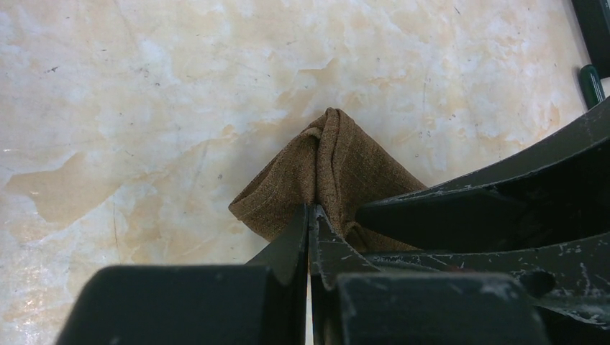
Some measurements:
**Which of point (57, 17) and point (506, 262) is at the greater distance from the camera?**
point (57, 17)

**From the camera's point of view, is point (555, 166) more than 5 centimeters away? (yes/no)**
Yes

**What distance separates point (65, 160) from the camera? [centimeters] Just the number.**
14.2

